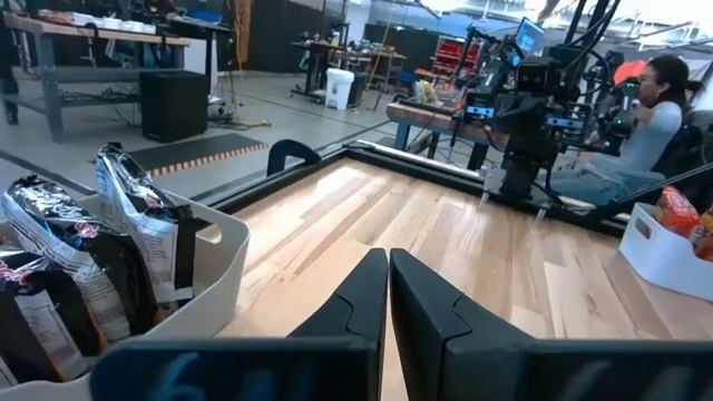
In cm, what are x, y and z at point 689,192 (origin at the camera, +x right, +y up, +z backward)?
(56.0, 2.0, -60.6)

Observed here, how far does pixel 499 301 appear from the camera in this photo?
1.347 feet

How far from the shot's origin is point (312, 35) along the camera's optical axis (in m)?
5.867

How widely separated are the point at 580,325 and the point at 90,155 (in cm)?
342.1

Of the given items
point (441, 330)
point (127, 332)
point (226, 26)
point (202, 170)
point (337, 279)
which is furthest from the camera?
point (226, 26)

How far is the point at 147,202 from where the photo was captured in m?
0.246

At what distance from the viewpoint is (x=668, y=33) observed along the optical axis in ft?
12.948

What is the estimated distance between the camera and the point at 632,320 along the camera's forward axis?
0.421 m

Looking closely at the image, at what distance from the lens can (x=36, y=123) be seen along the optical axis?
10.617ft

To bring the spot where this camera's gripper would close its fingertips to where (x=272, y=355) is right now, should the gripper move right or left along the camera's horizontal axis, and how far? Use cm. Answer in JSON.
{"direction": "left", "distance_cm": 1.9}

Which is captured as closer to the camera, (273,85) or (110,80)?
(110,80)

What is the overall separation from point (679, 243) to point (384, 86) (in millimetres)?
5683

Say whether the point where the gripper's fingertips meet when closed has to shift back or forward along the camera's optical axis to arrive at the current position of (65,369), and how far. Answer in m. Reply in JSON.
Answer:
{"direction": "forward", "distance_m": 0.070}

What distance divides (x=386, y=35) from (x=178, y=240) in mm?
5738

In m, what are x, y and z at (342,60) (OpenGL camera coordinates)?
(-0.270, 2.344, -5.906)

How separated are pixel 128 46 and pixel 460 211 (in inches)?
161.21

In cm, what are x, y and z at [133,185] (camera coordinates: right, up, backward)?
(-16.7, 1.3, -26.5)

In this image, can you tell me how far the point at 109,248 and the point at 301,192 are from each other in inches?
15.83

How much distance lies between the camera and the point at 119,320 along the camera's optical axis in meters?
0.208

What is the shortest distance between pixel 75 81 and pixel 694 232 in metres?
3.933

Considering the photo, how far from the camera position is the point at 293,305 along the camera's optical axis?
34.3 centimetres

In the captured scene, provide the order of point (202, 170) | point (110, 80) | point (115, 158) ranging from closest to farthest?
point (115, 158) → point (202, 170) → point (110, 80)

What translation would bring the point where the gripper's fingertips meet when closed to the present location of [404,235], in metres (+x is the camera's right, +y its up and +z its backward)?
(0.056, -0.027, -0.410)

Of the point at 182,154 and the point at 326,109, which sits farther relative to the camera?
the point at 326,109

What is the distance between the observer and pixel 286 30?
19.329ft

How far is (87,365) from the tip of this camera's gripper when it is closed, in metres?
0.189

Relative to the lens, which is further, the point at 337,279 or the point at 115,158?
the point at 337,279
